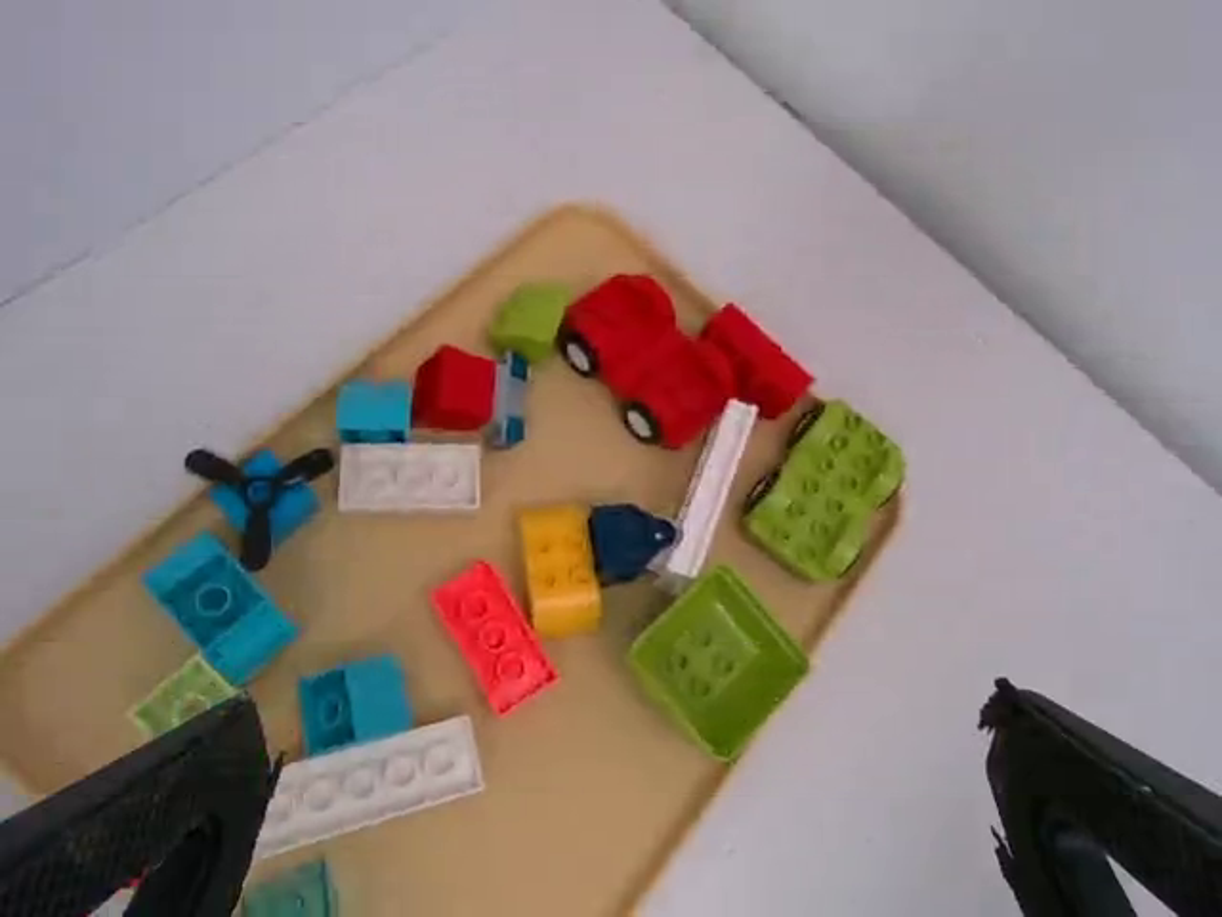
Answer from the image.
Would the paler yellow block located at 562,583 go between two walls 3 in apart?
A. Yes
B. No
A
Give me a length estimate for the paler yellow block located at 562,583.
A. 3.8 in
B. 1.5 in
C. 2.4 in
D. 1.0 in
C
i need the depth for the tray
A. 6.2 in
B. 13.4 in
B
